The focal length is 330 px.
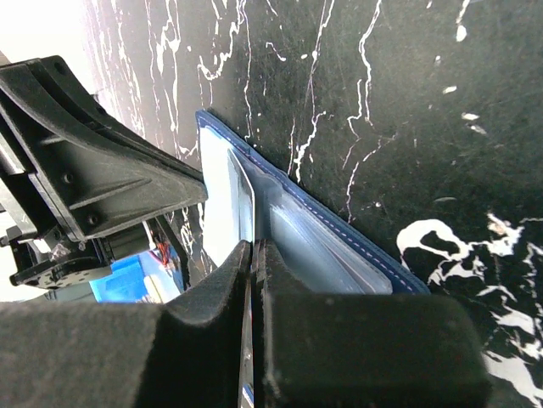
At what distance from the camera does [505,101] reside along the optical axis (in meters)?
0.068

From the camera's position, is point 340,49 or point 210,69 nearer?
point 340,49

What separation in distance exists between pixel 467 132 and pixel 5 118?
0.200 m

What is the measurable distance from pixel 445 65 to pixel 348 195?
51 millimetres

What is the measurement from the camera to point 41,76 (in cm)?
18.4

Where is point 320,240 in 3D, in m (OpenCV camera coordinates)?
(0.017, 0.012, 0.117)

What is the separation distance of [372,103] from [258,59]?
0.200 feet

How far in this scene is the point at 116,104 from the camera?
0.419 metres

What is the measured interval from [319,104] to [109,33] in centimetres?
31.5

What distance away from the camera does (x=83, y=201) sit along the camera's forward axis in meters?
0.193

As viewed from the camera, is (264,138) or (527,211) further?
(264,138)

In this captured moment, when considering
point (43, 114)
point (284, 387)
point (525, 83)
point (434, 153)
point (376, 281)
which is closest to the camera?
point (284, 387)

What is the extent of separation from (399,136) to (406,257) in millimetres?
38

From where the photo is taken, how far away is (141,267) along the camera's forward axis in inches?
30.95

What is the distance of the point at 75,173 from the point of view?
193mm

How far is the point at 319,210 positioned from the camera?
128 millimetres

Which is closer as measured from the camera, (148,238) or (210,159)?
(210,159)

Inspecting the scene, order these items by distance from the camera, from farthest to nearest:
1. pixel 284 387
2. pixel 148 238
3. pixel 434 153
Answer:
pixel 148 238
pixel 434 153
pixel 284 387

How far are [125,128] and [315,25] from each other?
146 millimetres

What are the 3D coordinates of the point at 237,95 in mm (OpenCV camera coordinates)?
(-16, -53, 158)

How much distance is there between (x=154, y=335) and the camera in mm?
32

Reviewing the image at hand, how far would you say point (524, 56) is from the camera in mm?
63

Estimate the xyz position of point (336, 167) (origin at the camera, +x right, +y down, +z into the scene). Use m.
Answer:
(0.022, -0.014, 0.117)
